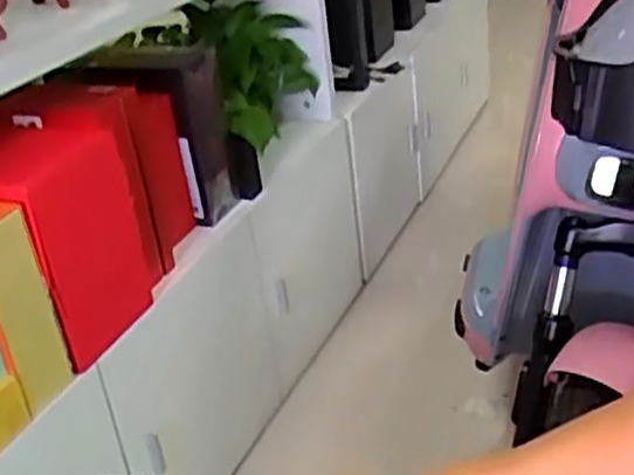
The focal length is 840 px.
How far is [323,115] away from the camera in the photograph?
5.600 feet

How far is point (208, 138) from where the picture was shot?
1.323 metres

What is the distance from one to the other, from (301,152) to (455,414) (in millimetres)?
542

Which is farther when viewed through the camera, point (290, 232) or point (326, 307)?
point (326, 307)

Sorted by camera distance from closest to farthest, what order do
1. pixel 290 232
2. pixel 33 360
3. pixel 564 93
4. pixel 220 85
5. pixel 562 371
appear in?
pixel 564 93 → pixel 562 371 → pixel 33 360 → pixel 220 85 → pixel 290 232

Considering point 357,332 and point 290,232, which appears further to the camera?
point 357,332

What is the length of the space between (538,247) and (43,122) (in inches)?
25.31

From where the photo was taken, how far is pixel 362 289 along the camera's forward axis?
1.823 metres

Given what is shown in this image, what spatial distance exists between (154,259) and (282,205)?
0.343 metres

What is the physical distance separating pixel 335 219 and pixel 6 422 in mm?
869

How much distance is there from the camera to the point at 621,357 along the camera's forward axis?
901 millimetres

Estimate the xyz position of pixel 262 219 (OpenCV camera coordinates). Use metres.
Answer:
(-0.091, -0.031, 1.409)

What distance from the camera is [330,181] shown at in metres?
1.645

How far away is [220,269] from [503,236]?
47.5cm

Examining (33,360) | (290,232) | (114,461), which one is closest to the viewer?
(33,360)

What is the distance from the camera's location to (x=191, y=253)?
4.131 feet

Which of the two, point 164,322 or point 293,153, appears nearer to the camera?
point 164,322

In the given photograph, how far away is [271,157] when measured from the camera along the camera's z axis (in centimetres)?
144.5

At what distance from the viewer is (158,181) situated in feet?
3.957

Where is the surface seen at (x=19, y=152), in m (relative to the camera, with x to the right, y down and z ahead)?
(-0.393, -0.112, 1.108)

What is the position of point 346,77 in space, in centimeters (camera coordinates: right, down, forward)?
(6.3, -33.9, 177.5)

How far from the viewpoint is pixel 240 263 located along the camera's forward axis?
1.361 meters

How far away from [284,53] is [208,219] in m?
0.432
